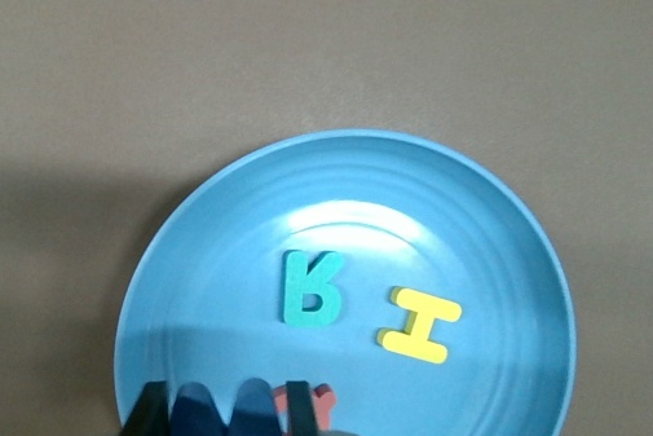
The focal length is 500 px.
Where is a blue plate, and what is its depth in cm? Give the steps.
Pixel: (417, 218)
Opposite edges: (147, 250), (574, 344)
Size in pixels = √((574 − 147)² + (344 − 250)²) = 437 px
Physical size ≈ 18.6 cm
Distance = focal length × physical size / size in pixels = 500 × 18.6 / 437 = 21.3 cm
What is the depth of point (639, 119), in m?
0.238
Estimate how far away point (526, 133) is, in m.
0.234
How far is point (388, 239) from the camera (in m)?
0.227
